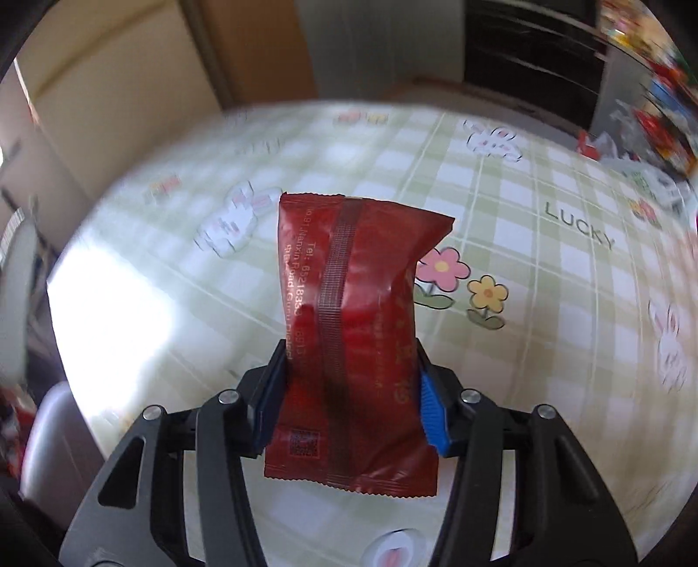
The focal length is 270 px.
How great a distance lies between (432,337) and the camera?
16.3 centimetres

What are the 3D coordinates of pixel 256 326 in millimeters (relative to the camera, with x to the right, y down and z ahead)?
(-68, 35, 186)

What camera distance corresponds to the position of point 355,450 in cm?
8.9

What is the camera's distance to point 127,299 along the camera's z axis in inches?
8.86

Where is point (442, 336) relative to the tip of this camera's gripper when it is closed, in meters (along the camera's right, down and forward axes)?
(0.058, 0.000, 0.033)

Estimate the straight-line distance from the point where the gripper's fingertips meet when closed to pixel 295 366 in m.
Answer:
0.038

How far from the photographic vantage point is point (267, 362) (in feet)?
0.560

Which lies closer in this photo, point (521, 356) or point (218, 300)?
point (521, 356)

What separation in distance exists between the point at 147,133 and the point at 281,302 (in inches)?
27.95

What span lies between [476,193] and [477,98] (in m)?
1.737

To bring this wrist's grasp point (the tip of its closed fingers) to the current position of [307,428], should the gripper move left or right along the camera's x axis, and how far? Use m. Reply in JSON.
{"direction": "left", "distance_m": 0.018}

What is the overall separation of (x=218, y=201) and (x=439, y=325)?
0.870ft

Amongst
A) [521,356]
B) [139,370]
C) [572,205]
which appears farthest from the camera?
[572,205]

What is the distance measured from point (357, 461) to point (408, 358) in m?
0.047

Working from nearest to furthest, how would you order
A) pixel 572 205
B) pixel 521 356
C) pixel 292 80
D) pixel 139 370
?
1. pixel 521 356
2. pixel 139 370
3. pixel 572 205
4. pixel 292 80

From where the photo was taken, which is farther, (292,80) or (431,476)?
(292,80)

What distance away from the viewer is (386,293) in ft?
0.303

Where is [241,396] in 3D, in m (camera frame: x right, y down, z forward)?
(-0.034, 0.037, 0.073)

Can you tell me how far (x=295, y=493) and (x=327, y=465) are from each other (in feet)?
0.230

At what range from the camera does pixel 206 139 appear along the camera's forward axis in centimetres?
39.9

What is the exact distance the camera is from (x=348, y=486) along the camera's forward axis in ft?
0.275

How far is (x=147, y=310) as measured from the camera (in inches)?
8.32

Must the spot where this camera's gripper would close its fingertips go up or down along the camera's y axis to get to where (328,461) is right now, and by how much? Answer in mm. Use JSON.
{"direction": "down", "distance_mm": 35}

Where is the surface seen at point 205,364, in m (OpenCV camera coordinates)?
(-0.109, 0.064, 0.175)

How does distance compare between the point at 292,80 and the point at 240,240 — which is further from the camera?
the point at 292,80

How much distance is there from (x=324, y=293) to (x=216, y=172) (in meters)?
0.320

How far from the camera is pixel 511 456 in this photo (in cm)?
11.2
